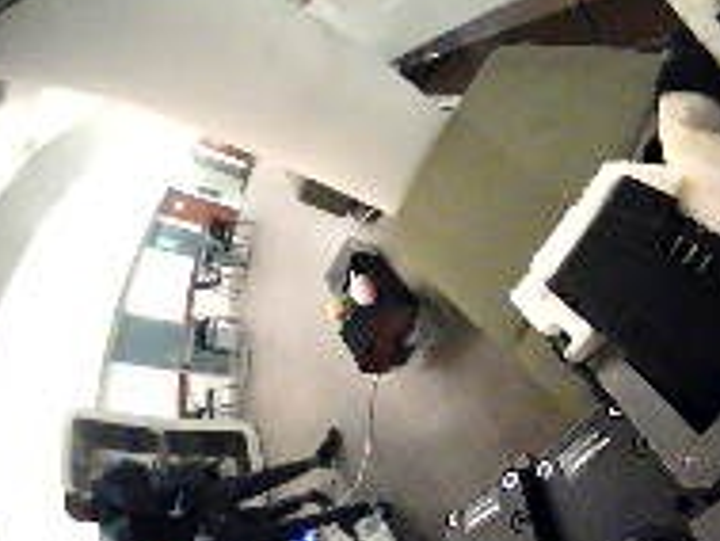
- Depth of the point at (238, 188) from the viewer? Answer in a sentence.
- In this image, the depth of the point at (238, 188) is roughly 8.87 meters.
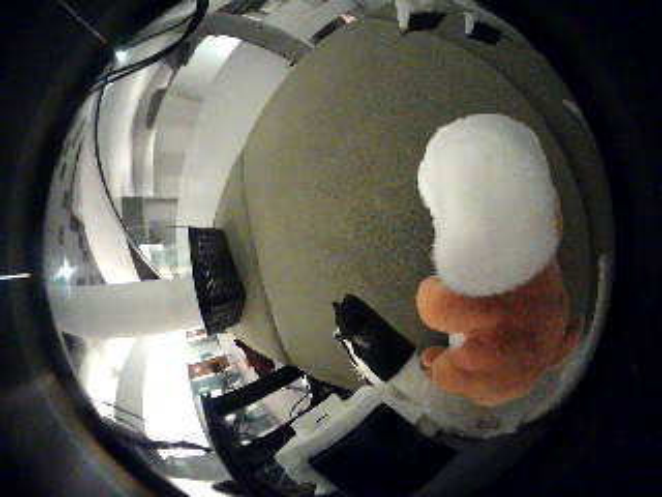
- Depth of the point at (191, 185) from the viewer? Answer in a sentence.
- In this image, the depth of the point at (191, 185) is roughly 1.38 meters.
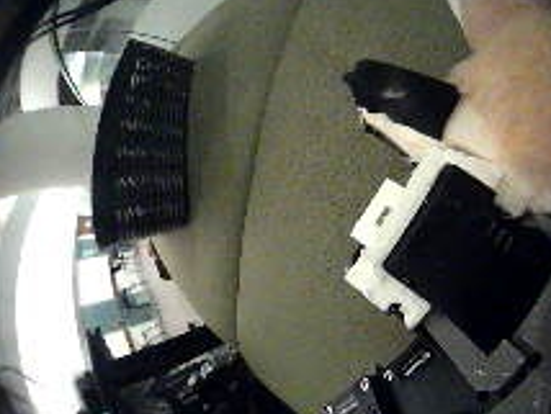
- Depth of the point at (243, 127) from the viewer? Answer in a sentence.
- In this image, the depth of the point at (243, 127) is roughly 0.22 meters.
